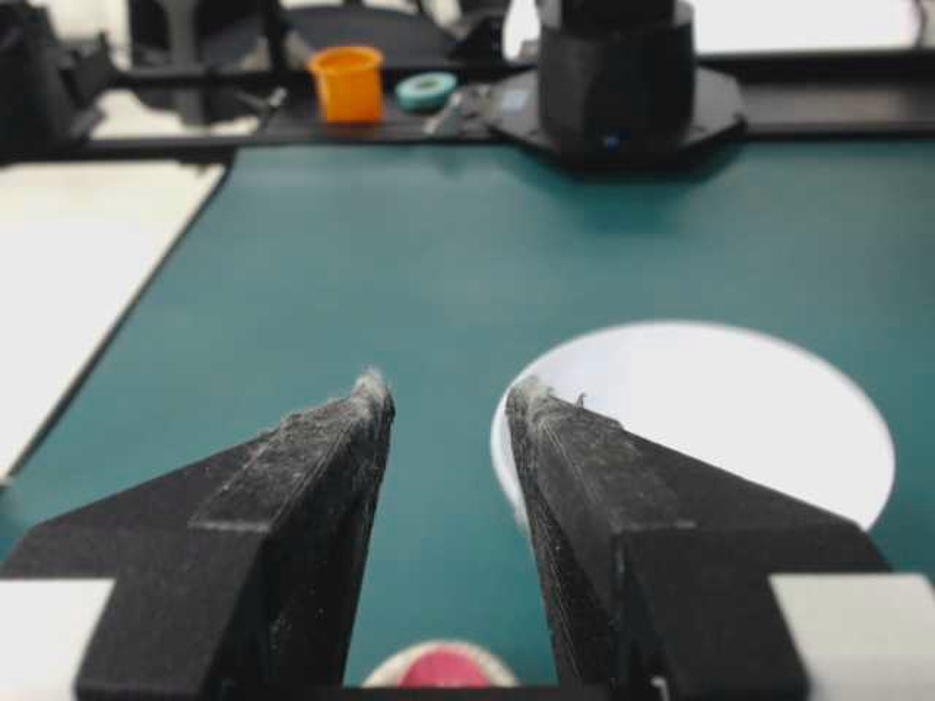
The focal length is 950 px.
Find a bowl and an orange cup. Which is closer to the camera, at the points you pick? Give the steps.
Bowl: pixel (731, 411), depth ≈ 44.3 cm
Orange cup: pixel (348, 82), depth ≈ 81.8 cm
Depths: 44.3 < 81.8
Closer: bowl
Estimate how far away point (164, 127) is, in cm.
88.7
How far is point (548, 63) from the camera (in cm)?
75.4
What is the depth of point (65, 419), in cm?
52.7
